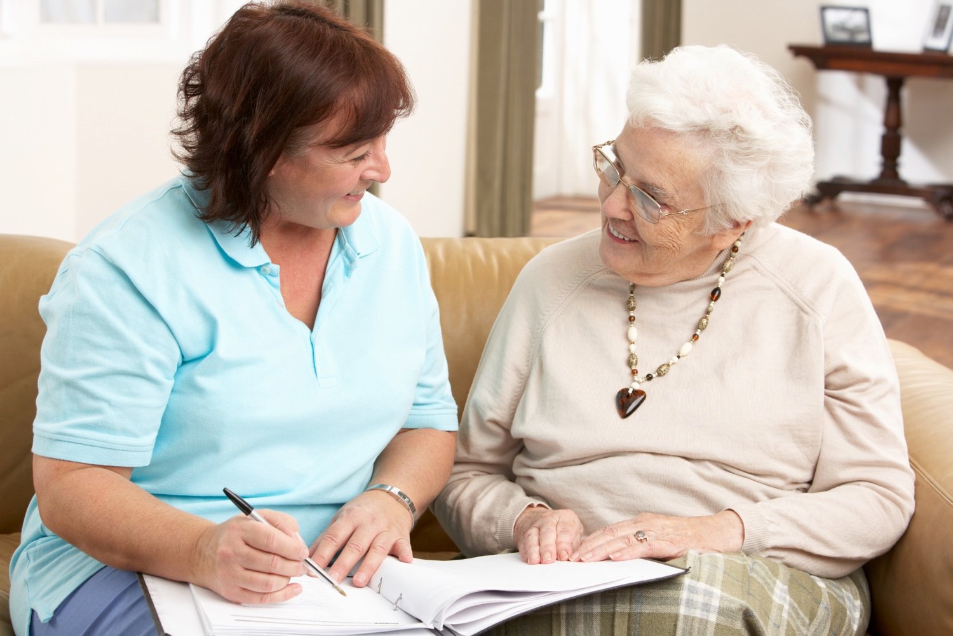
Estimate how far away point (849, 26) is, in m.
7.219
